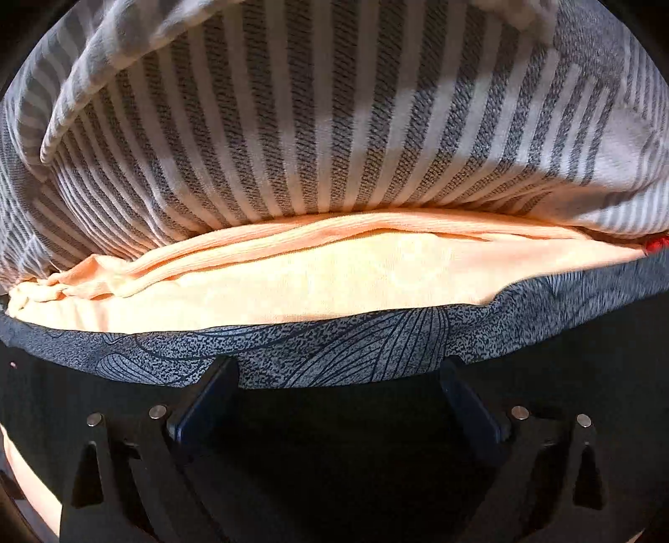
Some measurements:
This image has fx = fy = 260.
point <186, 398> observed depth:
0.077 m.
point <186, 398> / point <180, 448> distance:
0.022 m.
measured depth of point <496, 451>:
0.055 m.
depth of point <180, 448>:
0.058 m.
distance camera to point <502, 410>:
0.065 m.
estimated 3D distance, point <518, 433> to point <482, 427>:
0.015 m.
